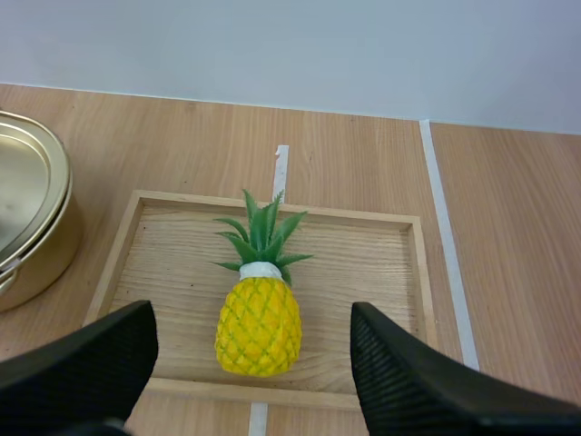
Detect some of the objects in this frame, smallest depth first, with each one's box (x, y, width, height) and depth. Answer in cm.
yellow toy pineapple: [215, 191, 96, 186], 21.5 cm
gold metal pot: [0, 112, 82, 199], 23.4 cm
wooden tray: [84, 191, 353, 219], 30.3 cm

